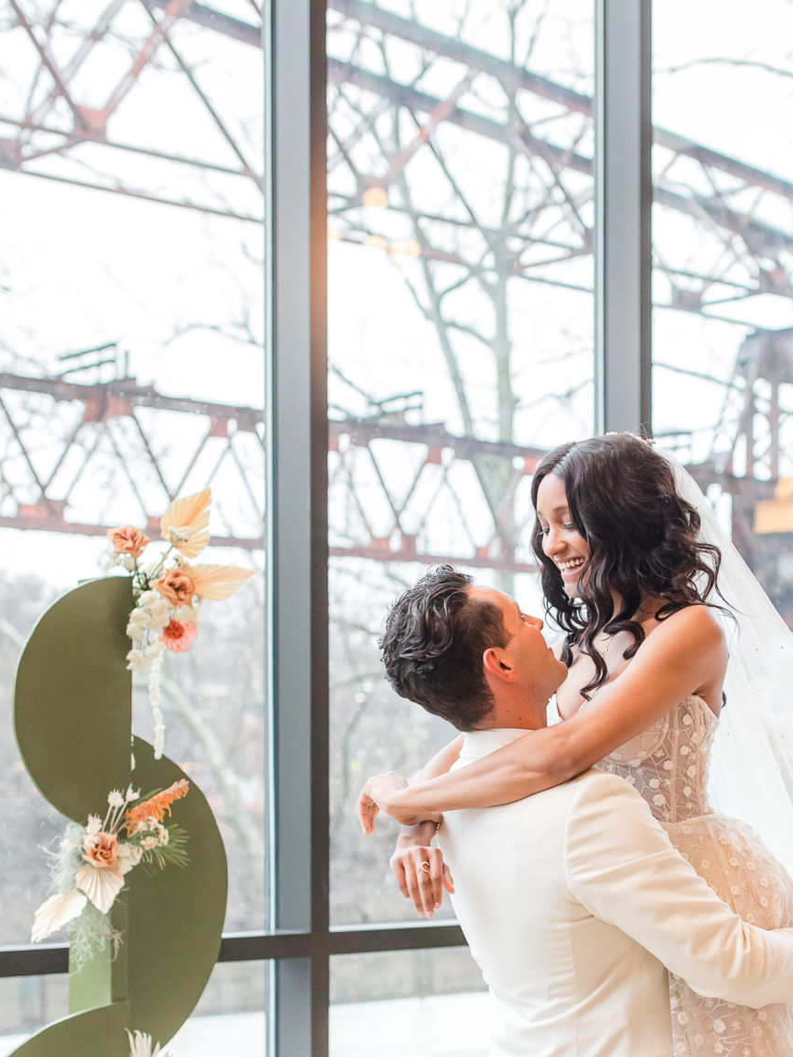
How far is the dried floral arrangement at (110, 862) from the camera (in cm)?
351.6
